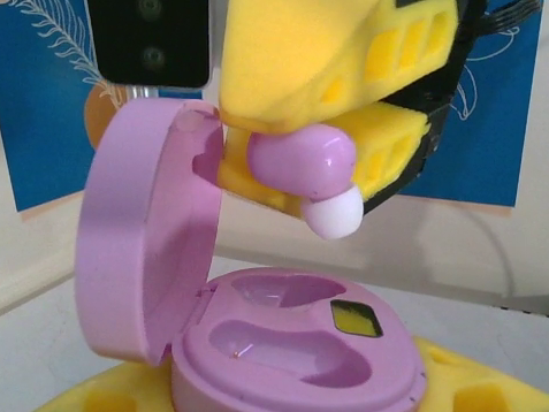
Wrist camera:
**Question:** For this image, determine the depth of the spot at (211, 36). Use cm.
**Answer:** about 16.0 cm

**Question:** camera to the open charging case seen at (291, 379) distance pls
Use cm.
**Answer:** about 7.3 cm

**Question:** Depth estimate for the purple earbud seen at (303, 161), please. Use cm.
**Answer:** about 7.9 cm

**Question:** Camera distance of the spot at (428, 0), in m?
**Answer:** about 0.089 m

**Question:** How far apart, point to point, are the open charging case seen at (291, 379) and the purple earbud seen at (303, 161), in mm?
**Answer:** about 36 mm

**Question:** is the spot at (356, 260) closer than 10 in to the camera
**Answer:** no

